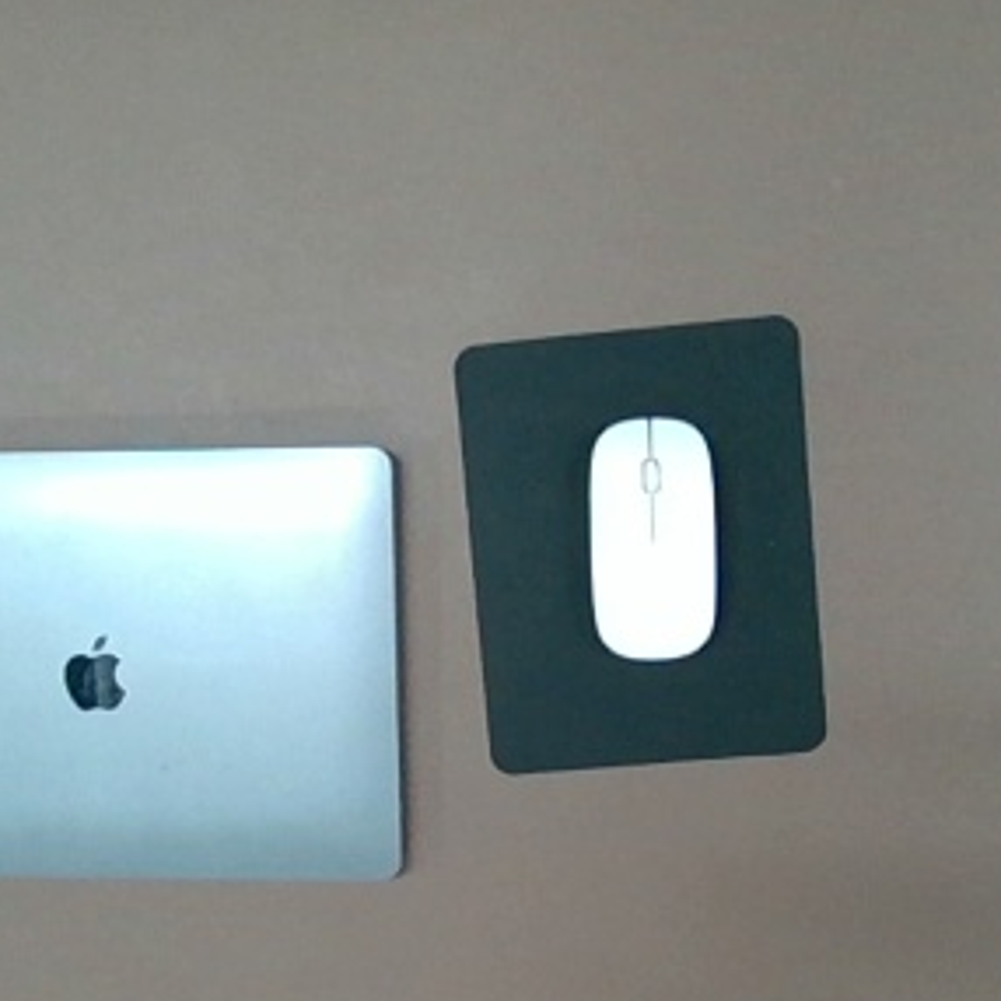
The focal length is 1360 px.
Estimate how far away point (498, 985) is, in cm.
68.1
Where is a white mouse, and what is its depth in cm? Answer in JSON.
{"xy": [652, 474], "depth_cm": 63.4}
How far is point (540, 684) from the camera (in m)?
0.663
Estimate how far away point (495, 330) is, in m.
0.647
